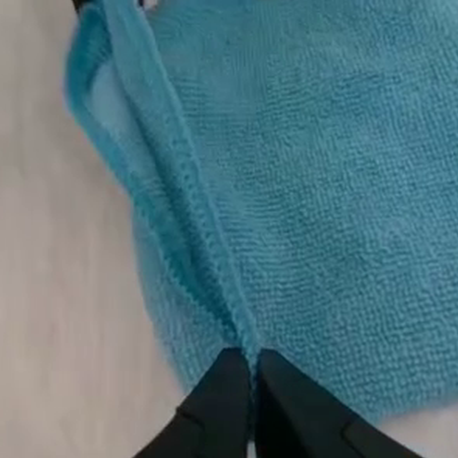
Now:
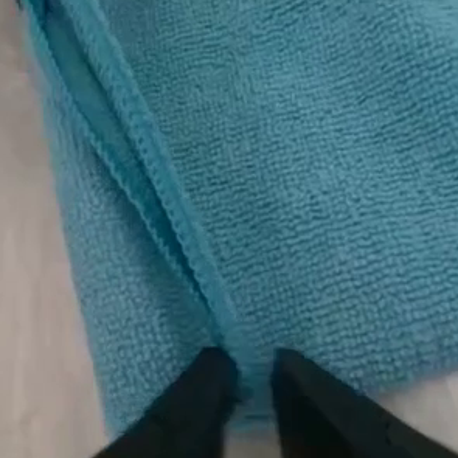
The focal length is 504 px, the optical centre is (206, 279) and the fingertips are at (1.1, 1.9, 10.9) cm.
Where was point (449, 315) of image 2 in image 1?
out of view
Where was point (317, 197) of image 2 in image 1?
[399, 238]
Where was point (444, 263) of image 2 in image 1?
out of view
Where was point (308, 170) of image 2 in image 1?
[388, 215]
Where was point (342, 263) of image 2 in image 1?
[424, 291]
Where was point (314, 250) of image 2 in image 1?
[398, 280]
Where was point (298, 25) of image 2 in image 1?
[373, 94]
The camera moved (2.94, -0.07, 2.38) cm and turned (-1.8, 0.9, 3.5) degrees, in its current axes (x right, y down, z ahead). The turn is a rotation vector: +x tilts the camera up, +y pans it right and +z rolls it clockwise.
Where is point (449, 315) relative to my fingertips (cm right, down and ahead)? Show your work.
Match in image 1: out of view, so can't triangulate
Estimated depth ~ 10.5 cm
Right of the camera = (x - centre x) * depth / focal length = (449 - 206) * 10.5 / 504 = 5.1 cm
Down from the camera = (y - centre y) * depth / focal length = (315 - 279) * 10.5 / 504 = 0.8 cm
From the fingertips = (right, down, depth) - fingertips = (5.1, 0.8, 10.5) - (1.1, 1.9, 10.9) = (4.0, -1.1, -0.4) cm
Would closing now pinch that exact spot? maybe
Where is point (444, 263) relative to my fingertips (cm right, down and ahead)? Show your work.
Match in image 1: out of view, so can't triangulate
Estimated depth ~ 10.8 cm
Right of the camera = (x - centre x) * depth / focal length = (444 - 206) * 10.8 / 504 = 5.1 cm
Down from the camera = (y - centre y) * depth / focal length = (263 - 279) * 10.8 / 504 = -0.3 cm
From the fingertips = (right, down, depth) - fingertips = (5.1, -0.3, 10.8) - (1.1, 1.9, 10.9) = (4.0, -2.2, -0.1) cm
Would closing now pinch that exact spot? no
